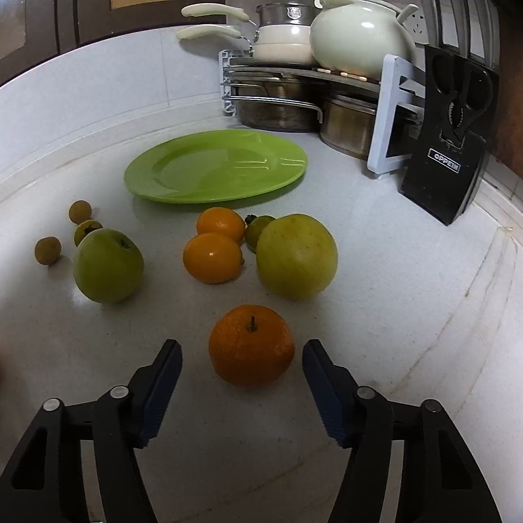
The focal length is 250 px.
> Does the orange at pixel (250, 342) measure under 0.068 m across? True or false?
true
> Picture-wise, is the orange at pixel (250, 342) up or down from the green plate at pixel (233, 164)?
down
